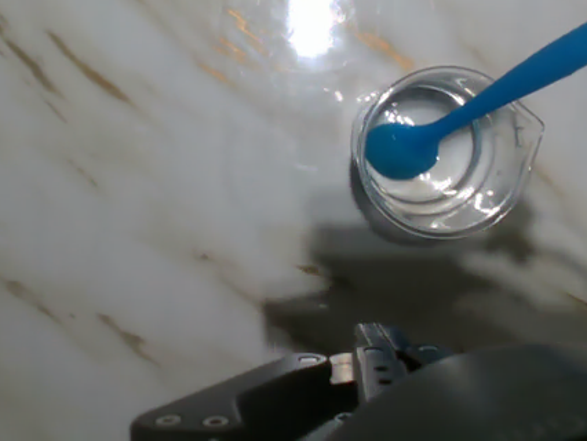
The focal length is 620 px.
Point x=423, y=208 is 28 mm above the work surface.
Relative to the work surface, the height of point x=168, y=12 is 0 mm.
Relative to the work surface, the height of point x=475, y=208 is 45 mm.
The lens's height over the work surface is 418 mm.
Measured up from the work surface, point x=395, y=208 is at 26 mm.
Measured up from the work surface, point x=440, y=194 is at 23 mm.
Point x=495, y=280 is 0 mm above the work surface.
